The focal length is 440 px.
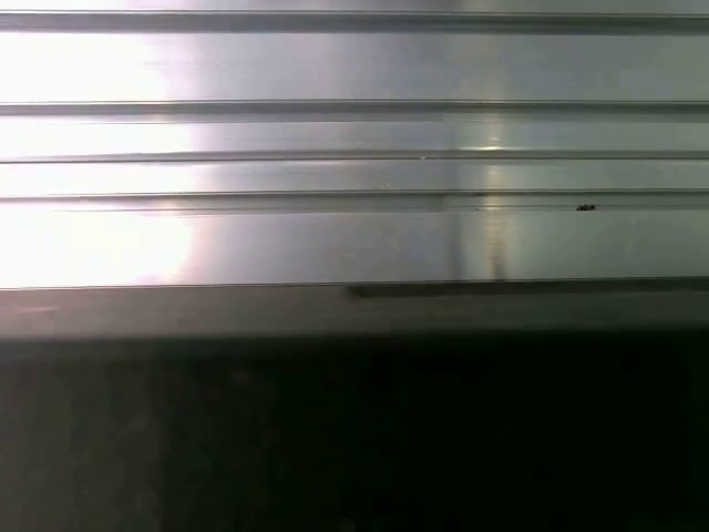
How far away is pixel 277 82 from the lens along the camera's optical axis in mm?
192

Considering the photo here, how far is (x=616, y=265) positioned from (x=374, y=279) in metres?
0.118

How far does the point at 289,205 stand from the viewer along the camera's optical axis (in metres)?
0.202

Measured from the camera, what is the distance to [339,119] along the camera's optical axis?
19.6cm

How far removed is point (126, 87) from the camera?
0.189 meters

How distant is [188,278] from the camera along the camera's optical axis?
20.3cm

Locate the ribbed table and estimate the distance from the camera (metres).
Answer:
[356, 133], 0.196 metres

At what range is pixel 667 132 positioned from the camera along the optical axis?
20.2 cm

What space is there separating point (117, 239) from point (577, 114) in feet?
0.714

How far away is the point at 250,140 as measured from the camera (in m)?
0.195

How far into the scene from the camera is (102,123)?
0.628ft

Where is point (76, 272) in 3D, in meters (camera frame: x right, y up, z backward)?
(-0.127, -0.001, -0.201)

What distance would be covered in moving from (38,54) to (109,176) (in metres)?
0.058

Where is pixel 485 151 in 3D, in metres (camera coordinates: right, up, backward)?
(0.061, 0.055, -0.201)

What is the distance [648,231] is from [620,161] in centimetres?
3.7
